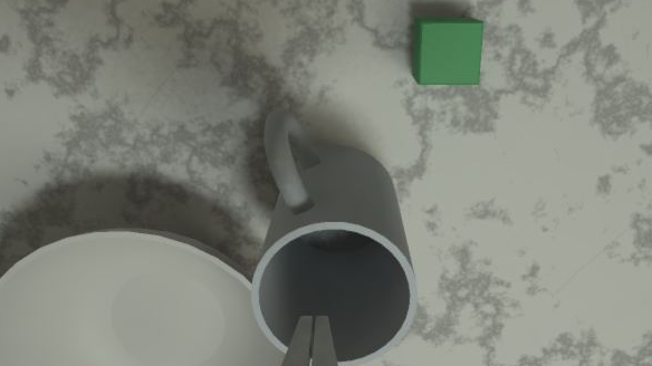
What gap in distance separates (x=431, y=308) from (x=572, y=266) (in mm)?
86

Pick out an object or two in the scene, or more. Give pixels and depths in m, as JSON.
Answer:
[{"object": "block", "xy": [447, 50], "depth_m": 0.276}, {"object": "mug", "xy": [332, 257], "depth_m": 0.335}, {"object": "bowl", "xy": [124, 318], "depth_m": 0.359}]

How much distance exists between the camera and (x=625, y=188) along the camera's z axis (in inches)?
12.83

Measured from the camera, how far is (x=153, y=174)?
33.2cm

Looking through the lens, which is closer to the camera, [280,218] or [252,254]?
[280,218]

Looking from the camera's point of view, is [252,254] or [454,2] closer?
[454,2]

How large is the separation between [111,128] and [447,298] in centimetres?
21.6

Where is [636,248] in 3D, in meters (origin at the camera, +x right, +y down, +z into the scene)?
(0.180, 0.038, 0.338)

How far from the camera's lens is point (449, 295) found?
1.153 feet

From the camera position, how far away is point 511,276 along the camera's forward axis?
34.6cm

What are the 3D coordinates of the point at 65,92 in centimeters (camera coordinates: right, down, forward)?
(-13.9, -4.9, 31.9)

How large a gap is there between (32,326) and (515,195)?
0.918 feet

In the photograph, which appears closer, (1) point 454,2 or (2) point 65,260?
(1) point 454,2

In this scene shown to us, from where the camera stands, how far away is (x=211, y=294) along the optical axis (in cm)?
35.2

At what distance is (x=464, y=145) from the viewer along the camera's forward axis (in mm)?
321

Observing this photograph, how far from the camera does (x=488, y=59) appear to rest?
1.002 ft

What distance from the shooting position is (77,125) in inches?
12.78

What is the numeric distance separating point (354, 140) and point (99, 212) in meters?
0.15
